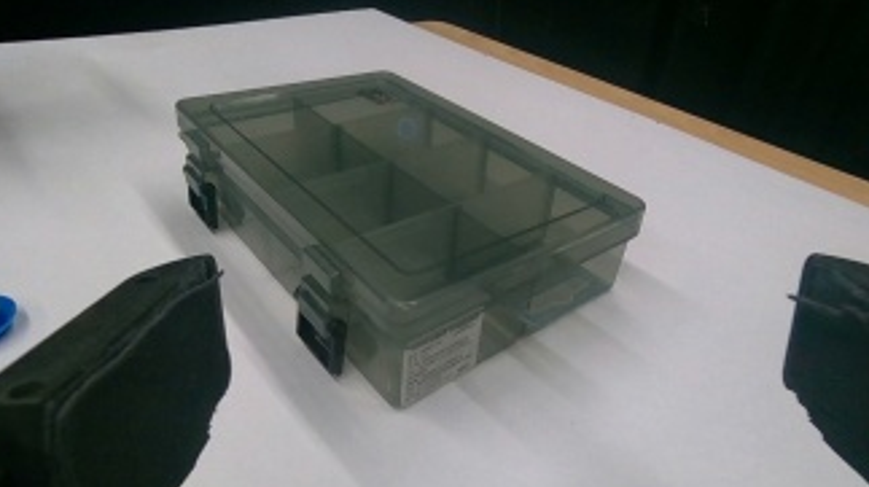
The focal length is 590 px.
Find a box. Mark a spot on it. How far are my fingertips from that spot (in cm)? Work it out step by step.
Where the fingertips would meet: at (497, 270), depth: about 11.2 cm
Box: at (434, 232), depth: about 23.3 cm
Ahead = object depth - fingertip depth = 23.3 - 11.2 = 12.1 cm
Right of the fingertips: about -1.5 cm
Down from the fingertips: about -0.8 cm
Total distance = sqrt(ahead^2 + right^2 + down^2) = sqrt(12.1^2 + (-1.5)^2 + (-0.8)^2) = 12.2 cm
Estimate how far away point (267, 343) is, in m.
0.23
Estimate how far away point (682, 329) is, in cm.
25.7
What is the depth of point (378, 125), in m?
0.32
